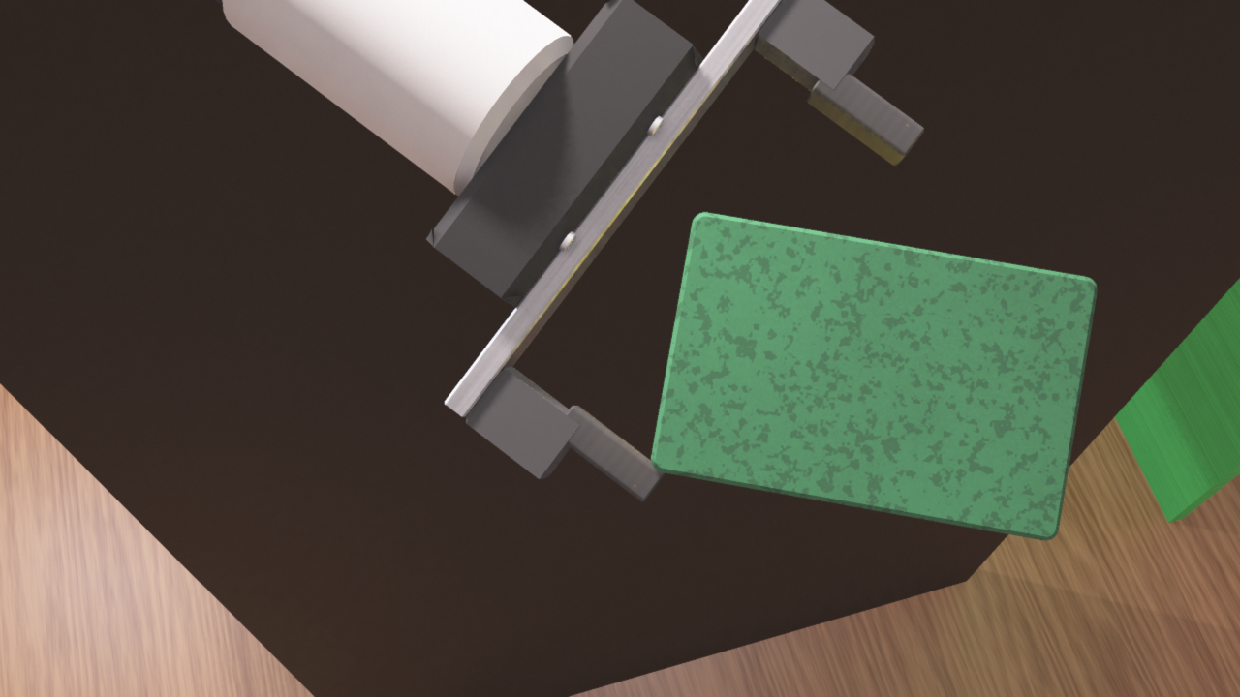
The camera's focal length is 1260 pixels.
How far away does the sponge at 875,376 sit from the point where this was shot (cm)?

28.2cm

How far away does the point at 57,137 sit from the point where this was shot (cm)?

39.5cm

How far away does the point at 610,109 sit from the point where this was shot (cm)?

29.2cm

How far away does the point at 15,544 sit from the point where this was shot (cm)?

141.8cm

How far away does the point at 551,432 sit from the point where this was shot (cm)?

29.5cm

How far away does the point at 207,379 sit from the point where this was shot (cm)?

55.1cm

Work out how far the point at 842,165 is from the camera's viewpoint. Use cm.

54.4cm

